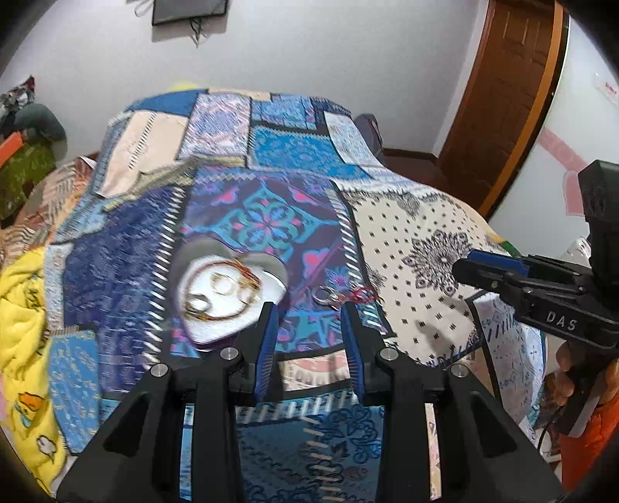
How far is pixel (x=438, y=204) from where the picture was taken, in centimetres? I'd estimate 32.9cm.
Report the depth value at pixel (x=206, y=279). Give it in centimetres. That's 18.5cm.
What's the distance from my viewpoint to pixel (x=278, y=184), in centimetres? Approximately 30.1cm.
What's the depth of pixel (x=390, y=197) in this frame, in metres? Estimated at 0.336m.
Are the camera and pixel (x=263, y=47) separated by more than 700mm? yep
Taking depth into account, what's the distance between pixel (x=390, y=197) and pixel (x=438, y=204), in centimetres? They're about 8.2cm apart.
